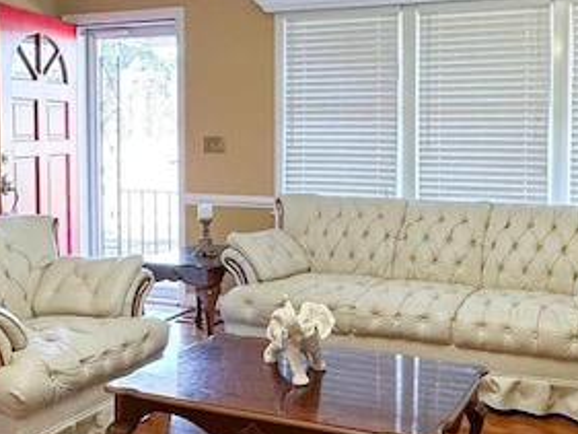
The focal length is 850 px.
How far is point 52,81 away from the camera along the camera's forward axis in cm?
610

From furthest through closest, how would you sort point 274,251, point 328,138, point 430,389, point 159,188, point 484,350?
point 159,188
point 328,138
point 274,251
point 484,350
point 430,389

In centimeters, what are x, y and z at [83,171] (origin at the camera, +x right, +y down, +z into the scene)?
(-168, -36, 693)

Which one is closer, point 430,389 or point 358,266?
point 430,389

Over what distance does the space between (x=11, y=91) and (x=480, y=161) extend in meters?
3.07

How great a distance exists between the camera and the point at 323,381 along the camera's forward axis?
3.01 meters

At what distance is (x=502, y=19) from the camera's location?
207 inches

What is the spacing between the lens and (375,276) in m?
4.90

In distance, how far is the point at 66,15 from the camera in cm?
661

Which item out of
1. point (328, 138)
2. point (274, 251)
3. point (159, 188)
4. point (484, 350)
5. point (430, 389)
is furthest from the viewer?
point (159, 188)

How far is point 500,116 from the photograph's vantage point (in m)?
5.30

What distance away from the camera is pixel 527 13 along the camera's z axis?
5188 millimetres

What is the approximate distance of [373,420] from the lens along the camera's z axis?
259 centimetres

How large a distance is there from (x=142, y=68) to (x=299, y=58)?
1977 mm

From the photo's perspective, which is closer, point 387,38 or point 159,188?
point 387,38

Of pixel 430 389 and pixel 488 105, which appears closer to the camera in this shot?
pixel 430 389

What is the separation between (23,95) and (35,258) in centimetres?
196

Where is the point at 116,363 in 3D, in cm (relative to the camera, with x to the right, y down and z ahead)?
(-74, 63, 360)

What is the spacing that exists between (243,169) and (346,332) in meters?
2.08

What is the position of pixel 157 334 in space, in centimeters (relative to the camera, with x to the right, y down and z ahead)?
(-61, 54, 389)

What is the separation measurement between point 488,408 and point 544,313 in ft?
1.74

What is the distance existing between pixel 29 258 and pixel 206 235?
4.08 feet

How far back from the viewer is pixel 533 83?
17.1 feet
